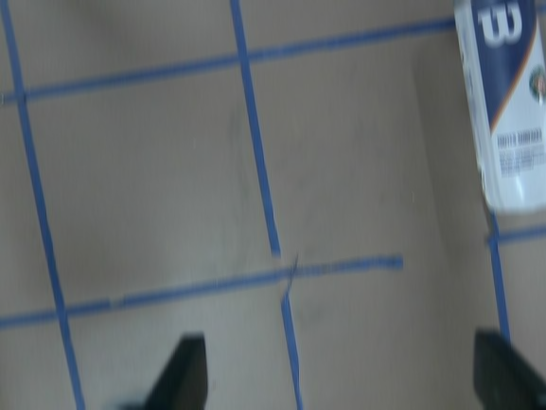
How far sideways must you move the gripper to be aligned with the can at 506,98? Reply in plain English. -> For the can at 506,98: 7.0 inches right.
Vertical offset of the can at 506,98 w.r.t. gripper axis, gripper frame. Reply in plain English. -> 4.3 inches up in the wrist view.
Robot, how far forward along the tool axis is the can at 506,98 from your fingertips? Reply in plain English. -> I'd say 10.6 inches.
